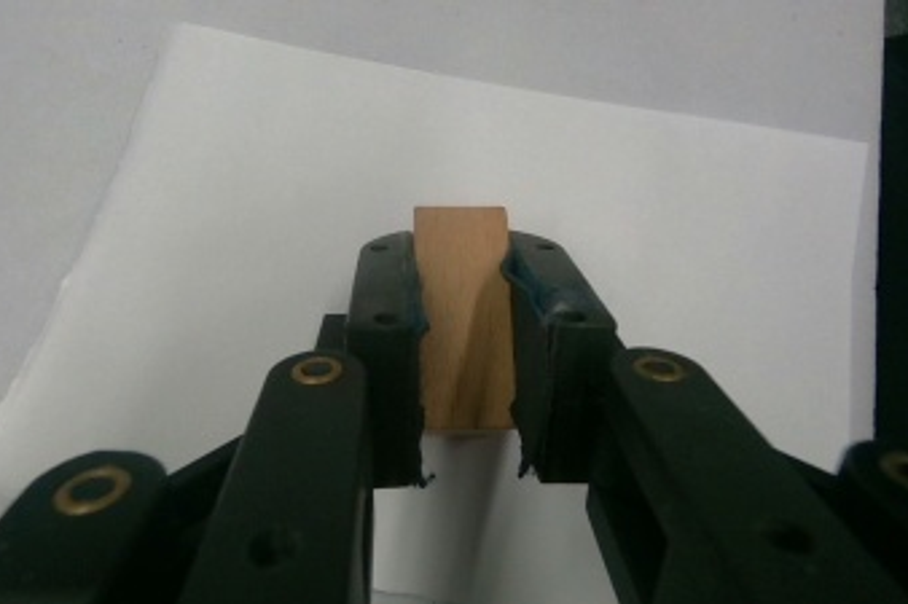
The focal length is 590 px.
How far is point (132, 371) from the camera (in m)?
0.109
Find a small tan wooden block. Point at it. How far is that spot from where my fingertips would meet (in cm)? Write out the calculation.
Where the fingertips would meet: at (453, 297), depth: about 10.8 cm
Small tan wooden block: at (460, 234), depth: about 10.1 cm
Ahead = object depth - fingertip depth = 10.1 - 10.8 = -0.7 cm
Right of the fingertips: about 0.1 cm
Down from the fingertips: about -1.1 cm
Total distance = sqrt(ahead^2 + right^2 + down^2) = sqrt((-0.7)^2 + 0.1^2 + (-1.1)^2) = 1.3 cm
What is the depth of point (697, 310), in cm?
11.4
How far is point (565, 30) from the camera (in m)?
0.128
